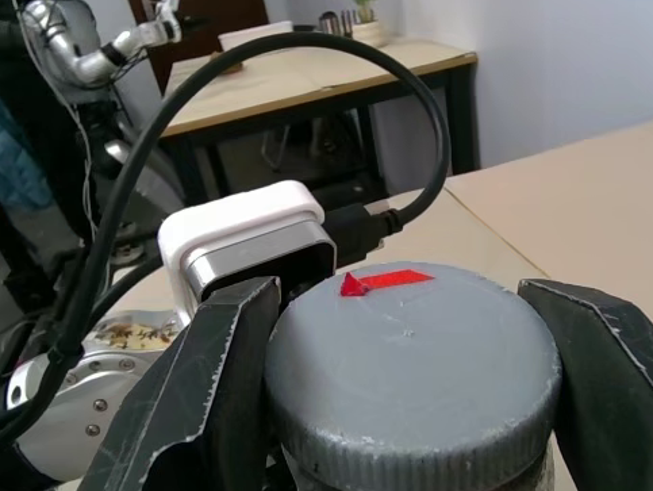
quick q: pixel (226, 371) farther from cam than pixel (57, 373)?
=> No.
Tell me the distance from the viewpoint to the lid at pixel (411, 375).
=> 79 mm.
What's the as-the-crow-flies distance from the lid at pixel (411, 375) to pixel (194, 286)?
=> 80 mm.
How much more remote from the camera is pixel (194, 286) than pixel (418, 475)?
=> 75 mm.
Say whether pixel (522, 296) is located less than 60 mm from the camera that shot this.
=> No.
